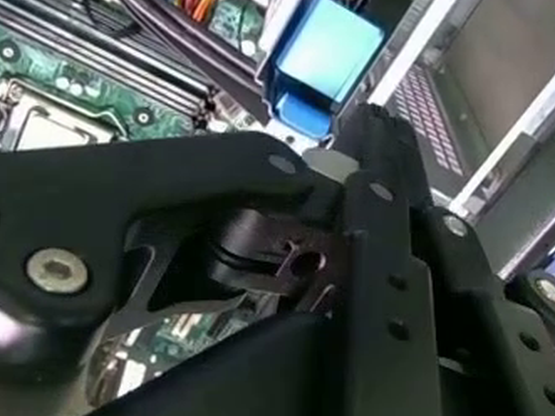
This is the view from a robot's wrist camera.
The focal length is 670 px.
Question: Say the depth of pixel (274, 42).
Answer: It's about 205 mm away.

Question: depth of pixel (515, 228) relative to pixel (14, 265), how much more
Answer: Estimated 136 mm.

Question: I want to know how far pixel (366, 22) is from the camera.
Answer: Approximately 190 mm.

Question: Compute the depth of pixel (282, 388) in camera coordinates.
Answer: That's 78 mm.

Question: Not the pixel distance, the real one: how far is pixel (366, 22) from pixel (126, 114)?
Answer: Around 206 mm, point to point.

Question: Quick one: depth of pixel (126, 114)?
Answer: I'd estimate 366 mm.

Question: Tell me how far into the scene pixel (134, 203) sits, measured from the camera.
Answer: Around 89 mm.

